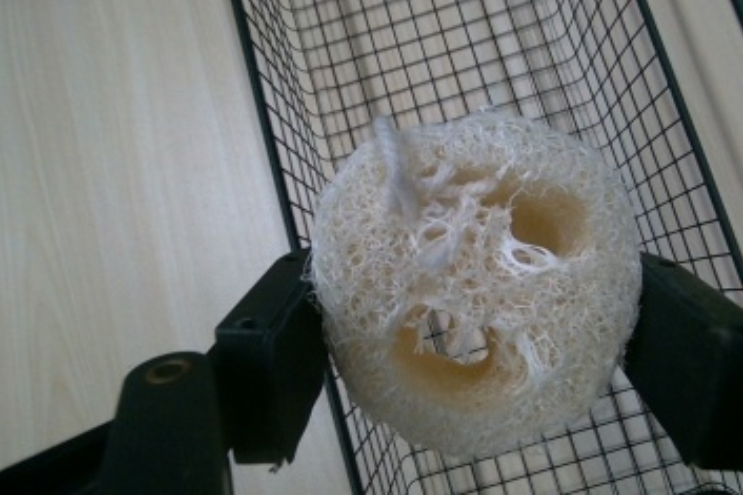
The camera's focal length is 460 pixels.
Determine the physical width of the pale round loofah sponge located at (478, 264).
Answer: My estimate is 0.056 meters.
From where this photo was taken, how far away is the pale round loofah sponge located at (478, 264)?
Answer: It's about 0.077 meters away.
